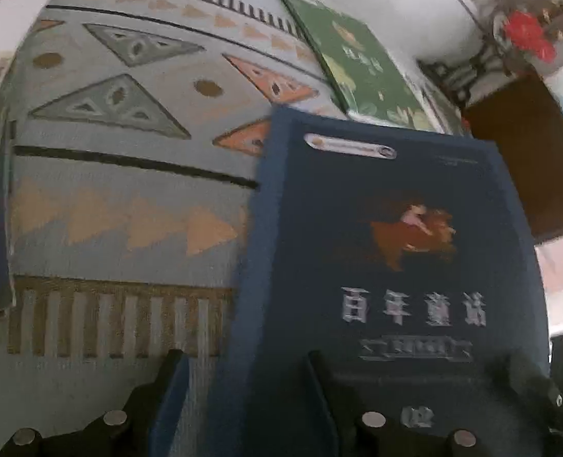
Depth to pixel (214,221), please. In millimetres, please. Estimated at 149 millimetres.
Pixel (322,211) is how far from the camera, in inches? 6.7 inches from the camera.
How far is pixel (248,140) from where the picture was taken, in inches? 7.1 inches or so.
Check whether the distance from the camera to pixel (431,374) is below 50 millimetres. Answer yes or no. No
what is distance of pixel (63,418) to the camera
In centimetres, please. I'd estimate 8.0 centimetres.
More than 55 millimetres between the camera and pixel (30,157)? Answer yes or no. Yes
